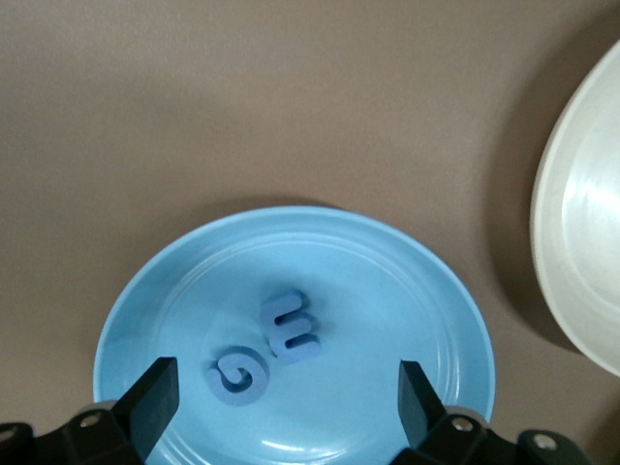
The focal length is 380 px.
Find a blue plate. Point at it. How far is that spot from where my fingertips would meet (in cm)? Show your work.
Where the fingertips would meet: pixel (289, 378), depth: about 16.4 cm
Blue plate: pixel (386, 302), depth: about 19.4 cm
Forward = object depth - fingertip depth = 19.4 - 16.4 = 3.0 cm
Right of the fingertips: about 4.8 cm
Down from the fingertips: about -2.8 cm
Straight-line distance = sqrt(forward^2 + right^2 + down^2) = sqrt(3.0^2 + 4.8^2 + (-2.8)^2) = 6.3 cm
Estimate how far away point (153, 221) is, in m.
0.187
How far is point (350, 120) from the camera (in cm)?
17.8
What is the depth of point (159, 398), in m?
0.132
